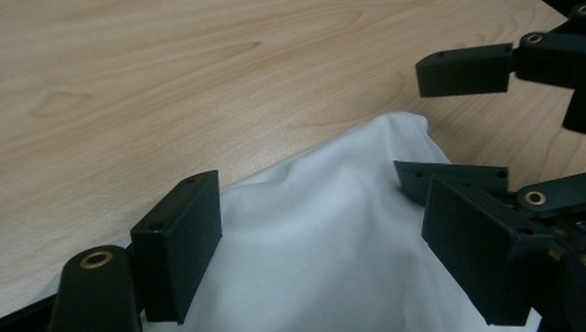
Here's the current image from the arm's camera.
The camera is separated from point column 191, row 40 by 16 centimetres.
Between point column 143, row 122 and point column 296, row 263, the lens is nearest to point column 296, row 263.
Of point column 54, row 172 and point column 231, row 277, the more distant from the viewpoint is point column 54, row 172.
From point column 191, row 40 to point column 389, row 166 it is 12 centimetres.
From the lens, point column 166, row 83 is about 14 centimetres away.
The camera's distance to point column 389, row 166 comes out to 13 centimetres.
